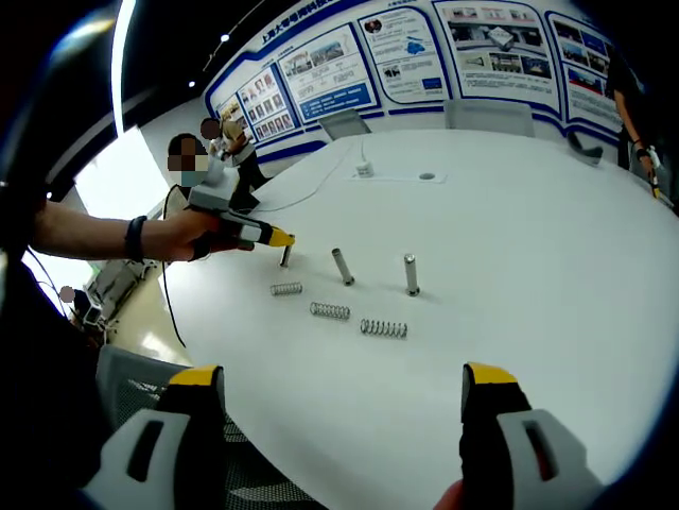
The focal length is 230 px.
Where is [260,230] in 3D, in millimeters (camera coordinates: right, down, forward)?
(-122, -48, 307)

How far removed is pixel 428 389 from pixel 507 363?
0.086 metres

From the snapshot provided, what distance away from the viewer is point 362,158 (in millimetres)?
725

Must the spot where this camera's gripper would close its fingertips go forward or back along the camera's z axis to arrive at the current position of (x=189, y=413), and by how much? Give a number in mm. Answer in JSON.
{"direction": "back", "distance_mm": 71}

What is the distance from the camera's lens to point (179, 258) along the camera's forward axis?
255 millimetres

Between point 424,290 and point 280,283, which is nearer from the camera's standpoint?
point 424,290

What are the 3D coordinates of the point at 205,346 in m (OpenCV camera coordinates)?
(-0.229, 0.138, 0.299)

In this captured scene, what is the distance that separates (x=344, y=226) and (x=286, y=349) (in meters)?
0.253

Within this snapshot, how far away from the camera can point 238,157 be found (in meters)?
2.086

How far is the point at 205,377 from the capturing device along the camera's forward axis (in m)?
0.079

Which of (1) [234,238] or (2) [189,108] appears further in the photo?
(2) [189,108]

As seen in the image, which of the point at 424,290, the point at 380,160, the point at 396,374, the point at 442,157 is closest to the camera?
the point at 396,374

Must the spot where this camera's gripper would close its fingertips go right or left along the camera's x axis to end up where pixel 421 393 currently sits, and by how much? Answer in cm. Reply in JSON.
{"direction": "right", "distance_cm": 6.9}

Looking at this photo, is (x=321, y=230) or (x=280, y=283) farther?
(x=321, y=230)

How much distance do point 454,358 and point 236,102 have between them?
165.34 inches

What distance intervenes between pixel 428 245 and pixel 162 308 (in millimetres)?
2795

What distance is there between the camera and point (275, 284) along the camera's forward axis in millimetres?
361

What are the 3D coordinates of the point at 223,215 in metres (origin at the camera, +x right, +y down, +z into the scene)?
(-0.167, -0.066, 0.273)

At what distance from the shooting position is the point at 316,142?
2.678 m

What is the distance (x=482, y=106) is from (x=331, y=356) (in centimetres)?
108.7

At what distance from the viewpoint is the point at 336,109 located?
214.8 centimetres

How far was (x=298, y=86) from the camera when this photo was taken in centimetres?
208.6

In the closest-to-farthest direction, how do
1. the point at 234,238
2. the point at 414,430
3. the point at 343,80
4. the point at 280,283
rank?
1. the point at 414,430
2. the point at 234,238
3. the point at 280,283
4. the point at 343,80

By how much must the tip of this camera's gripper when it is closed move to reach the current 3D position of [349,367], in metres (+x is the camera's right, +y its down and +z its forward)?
(0.002, 0.049, 0.094)

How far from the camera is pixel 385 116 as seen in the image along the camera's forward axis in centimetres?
194.1

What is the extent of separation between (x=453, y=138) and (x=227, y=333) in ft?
3.063

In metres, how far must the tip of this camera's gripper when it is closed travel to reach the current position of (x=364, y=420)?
0.099
